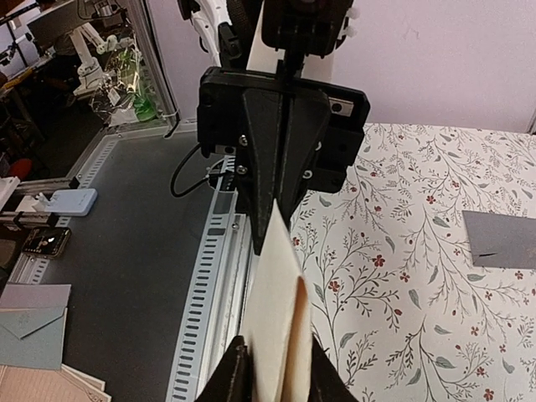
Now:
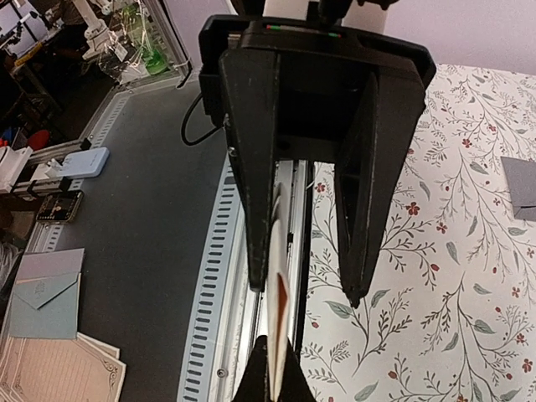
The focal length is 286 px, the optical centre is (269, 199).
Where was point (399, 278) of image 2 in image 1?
[365, 322]
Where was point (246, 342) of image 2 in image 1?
hidden
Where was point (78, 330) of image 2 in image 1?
[62, 362]
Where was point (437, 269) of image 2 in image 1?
[400, 313]
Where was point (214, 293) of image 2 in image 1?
[197, 334]
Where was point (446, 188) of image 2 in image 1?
[410, 242]
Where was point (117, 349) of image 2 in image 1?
[103, 382]
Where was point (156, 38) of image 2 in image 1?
[147, 86]
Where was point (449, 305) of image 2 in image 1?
[411, 344]
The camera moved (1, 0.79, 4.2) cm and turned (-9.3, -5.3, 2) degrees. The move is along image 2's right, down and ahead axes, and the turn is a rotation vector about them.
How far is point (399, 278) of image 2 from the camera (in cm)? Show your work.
Match in image 1: (365, 322)
Lens distortion: too large to triangulate
Depth ≈ 29.7 cm
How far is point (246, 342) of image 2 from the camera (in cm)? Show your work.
Match in image 1: hidden, so can't triangulate
Depth ≈ 29.5 cm
